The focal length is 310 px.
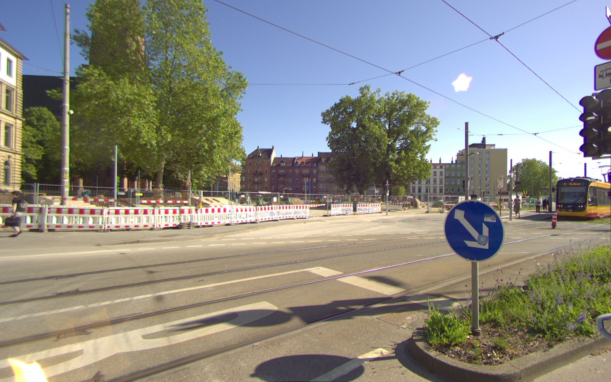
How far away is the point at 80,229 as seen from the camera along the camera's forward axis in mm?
13759

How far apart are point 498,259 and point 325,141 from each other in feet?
180

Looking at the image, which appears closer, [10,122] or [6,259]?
[6,259]

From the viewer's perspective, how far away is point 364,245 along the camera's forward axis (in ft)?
31.4

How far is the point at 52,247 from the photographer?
917cm

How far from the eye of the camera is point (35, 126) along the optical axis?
61.7 metres

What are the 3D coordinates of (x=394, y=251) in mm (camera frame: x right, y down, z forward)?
(2340, 1519, 8497)

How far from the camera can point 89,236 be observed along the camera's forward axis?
1112cm

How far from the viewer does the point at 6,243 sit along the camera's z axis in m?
9.64

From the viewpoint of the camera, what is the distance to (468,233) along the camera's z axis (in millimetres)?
3120

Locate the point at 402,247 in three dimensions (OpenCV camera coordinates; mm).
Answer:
(2738, 1523, 9117)

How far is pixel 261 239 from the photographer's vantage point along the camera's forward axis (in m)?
11.0

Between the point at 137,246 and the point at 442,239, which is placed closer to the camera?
the point at 442,239

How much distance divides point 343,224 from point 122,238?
421 inches

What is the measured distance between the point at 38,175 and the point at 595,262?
262ft

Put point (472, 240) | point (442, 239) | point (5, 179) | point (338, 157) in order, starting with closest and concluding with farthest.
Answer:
point (472, 240) → point (442, 239) → point (5, 179) → point (338, 157)

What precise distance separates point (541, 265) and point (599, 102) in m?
3.36

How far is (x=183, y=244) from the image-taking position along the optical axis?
9.57 meters

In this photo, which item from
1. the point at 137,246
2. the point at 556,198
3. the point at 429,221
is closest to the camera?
the point at 137,246

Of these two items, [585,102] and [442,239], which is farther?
[585,102]

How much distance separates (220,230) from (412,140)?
47.5 m

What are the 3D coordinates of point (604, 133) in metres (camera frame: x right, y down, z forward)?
(5.05, -0.97, 5.33)

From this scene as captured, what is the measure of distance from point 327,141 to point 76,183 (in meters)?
60.7
